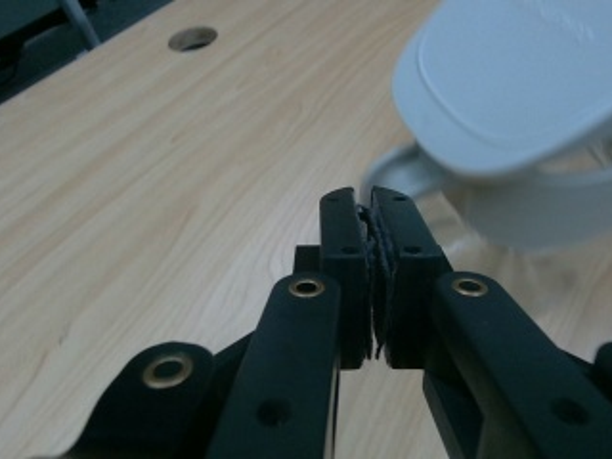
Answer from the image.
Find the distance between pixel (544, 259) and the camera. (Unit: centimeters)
Approx. 21.8 cm

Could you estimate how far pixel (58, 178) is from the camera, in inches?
Approx. 12.3 in

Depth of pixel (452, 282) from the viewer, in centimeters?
Approx. 7.4 cm

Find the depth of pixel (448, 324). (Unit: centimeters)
Approx. 6.7 cm

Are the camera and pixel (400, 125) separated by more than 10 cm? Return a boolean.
True

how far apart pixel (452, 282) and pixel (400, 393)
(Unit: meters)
Approx. 0.131 m

